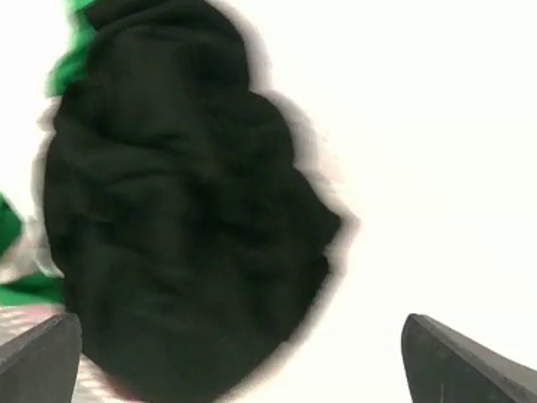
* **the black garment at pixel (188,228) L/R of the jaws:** left
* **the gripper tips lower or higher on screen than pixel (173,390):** higher
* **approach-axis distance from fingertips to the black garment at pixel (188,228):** 12.7 centimeters
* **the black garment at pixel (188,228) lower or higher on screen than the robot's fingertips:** higher
